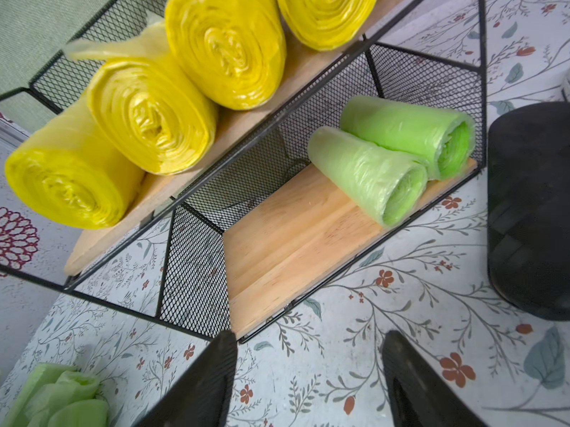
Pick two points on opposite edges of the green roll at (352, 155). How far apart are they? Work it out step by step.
Real span: about 13.5 cm
Endpoints: (317, 129), (415, 203)
Span in pixels = sqrt((415 - 317)^2 + (203 - 129)^2) = 123 px
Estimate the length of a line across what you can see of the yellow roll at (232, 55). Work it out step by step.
Real span: about 4.8 cm
Endpoints: (174, 55), (285, 55)
Span in pixels = 285 - 174 = 111 px
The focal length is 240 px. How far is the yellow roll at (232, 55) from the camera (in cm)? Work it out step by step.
Depth = focal length * real span / span in pixels = 240 * 4.8 / 111 = 10.4 cm
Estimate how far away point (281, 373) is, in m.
0.220
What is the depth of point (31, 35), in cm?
24.6
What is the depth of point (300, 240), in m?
0.270
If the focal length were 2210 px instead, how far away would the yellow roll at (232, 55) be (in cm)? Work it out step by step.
Depth = focal length * real span / span in pixels = 2210 * 4.8 / 111 = 95.6 cm
